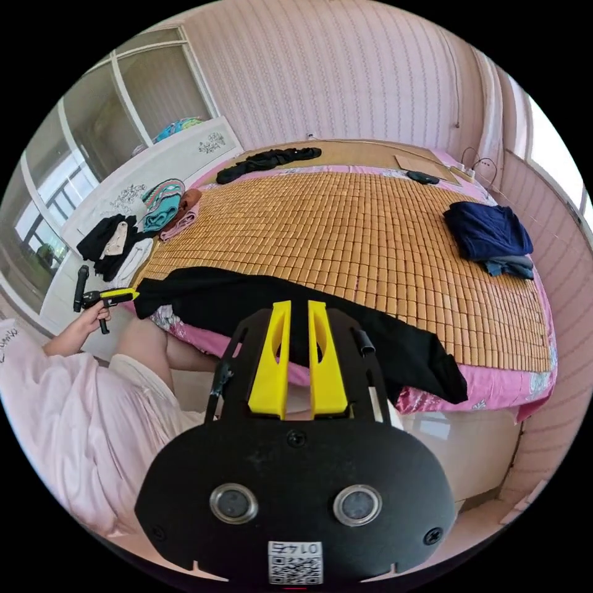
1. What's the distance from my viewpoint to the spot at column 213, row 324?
410 mm
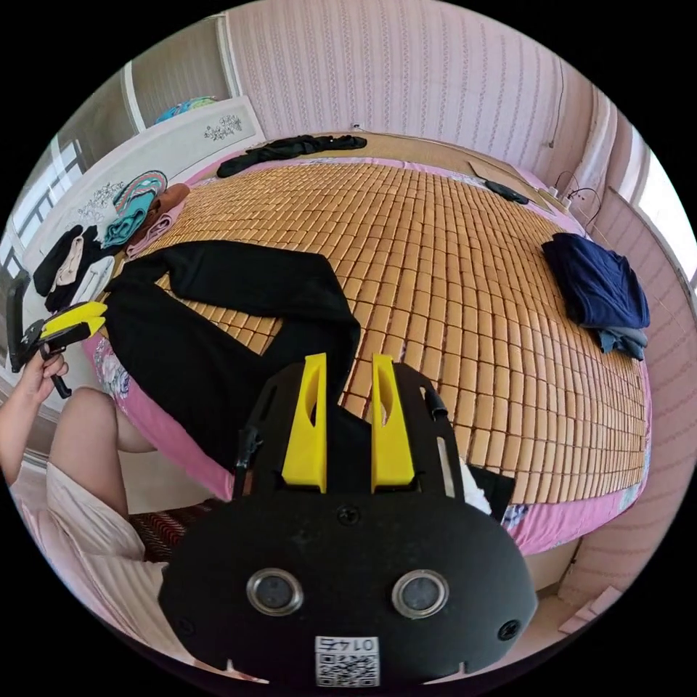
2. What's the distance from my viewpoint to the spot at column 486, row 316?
247 mm
